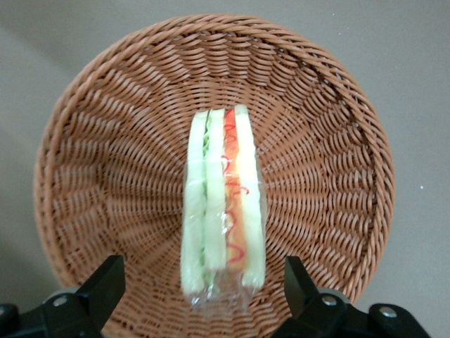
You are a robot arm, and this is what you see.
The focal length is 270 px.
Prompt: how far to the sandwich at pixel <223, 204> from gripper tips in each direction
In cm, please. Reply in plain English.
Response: In the tool frame, the sandwich at pixel <223, 204> is offset from the fingertips by 1 centimeter to the right, 3 centimeters up and 1 centimeter forward.

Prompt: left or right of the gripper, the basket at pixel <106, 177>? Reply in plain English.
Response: From the hand's current position, the basket at pixel <106, 177> is to the left.

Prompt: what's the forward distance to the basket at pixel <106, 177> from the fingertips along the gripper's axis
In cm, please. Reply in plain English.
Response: Measured along the approach axis, the fingertips are short of the basket at pixel <106, 177> by 10 centimeters.

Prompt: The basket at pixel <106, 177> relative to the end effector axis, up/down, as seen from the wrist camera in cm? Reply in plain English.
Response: In the wrist camera image, the vertical offset of the basket at pixel <106, 177> from the gripper's pointing line is 3 centimeters up.

